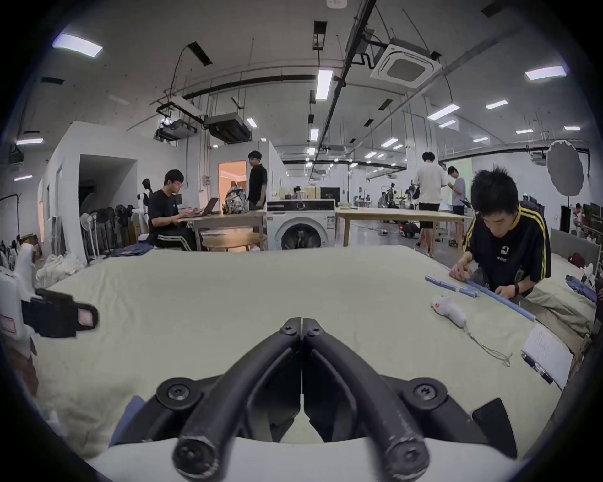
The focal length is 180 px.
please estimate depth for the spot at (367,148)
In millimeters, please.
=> 7680 mm
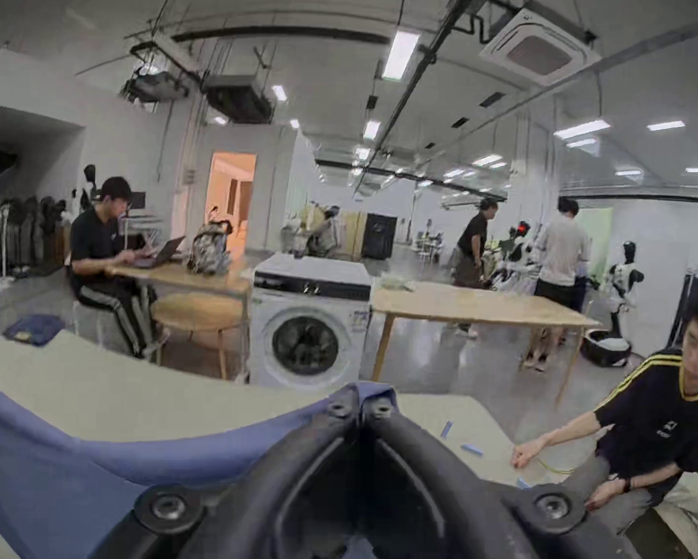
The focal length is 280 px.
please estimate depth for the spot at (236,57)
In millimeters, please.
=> 4853 mm
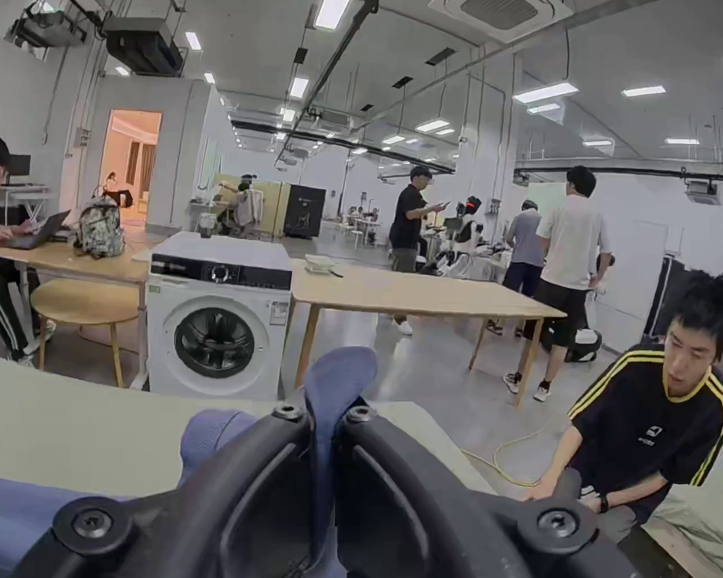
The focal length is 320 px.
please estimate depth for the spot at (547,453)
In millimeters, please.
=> 1606 mm
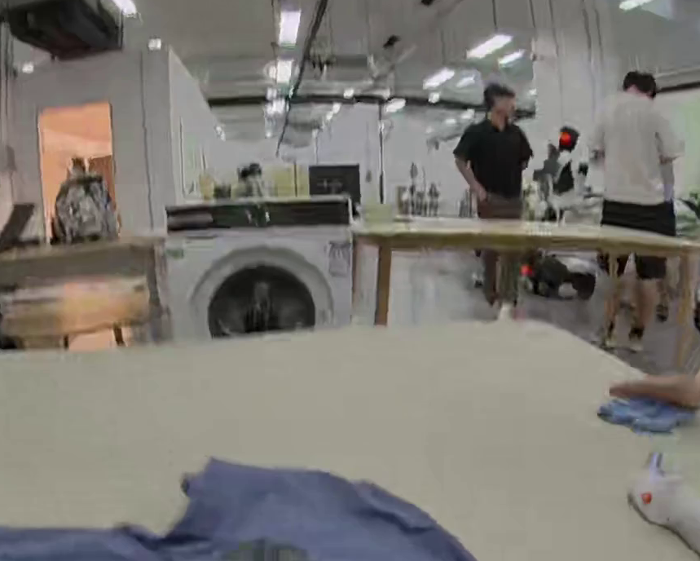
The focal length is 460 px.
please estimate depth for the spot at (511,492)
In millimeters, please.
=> 436 mm
